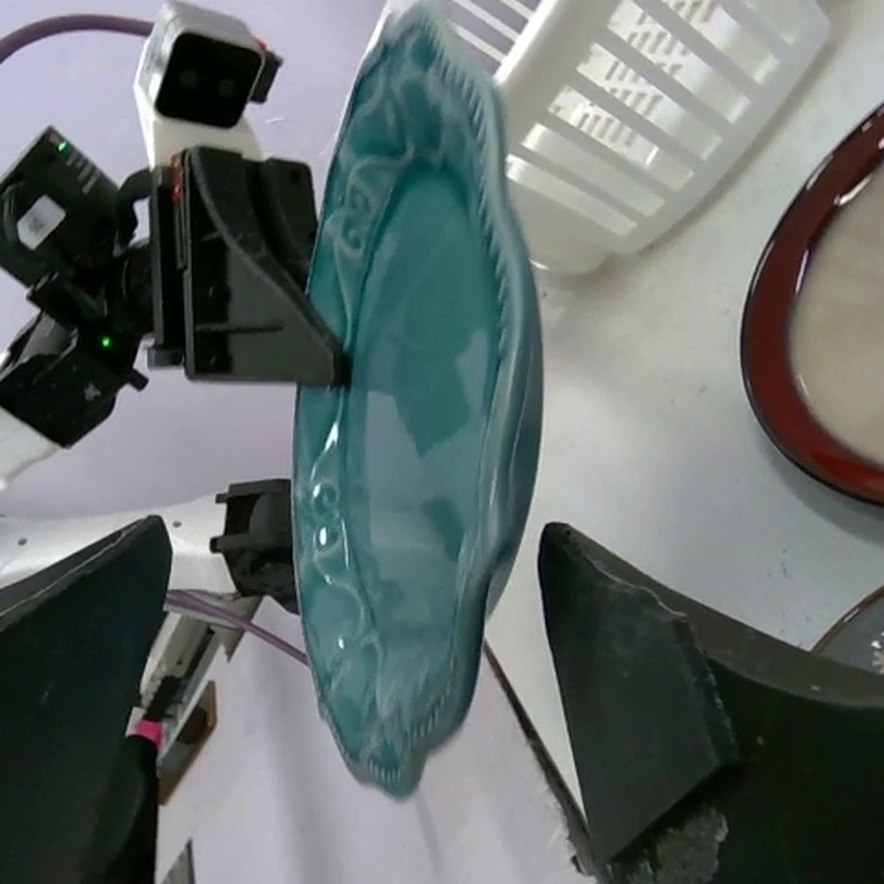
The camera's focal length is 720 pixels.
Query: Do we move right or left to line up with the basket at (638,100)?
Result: right
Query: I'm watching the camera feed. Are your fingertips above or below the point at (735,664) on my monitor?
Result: above
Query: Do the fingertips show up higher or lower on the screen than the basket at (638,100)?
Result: lower
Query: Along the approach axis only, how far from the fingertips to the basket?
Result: about 29.6 cm
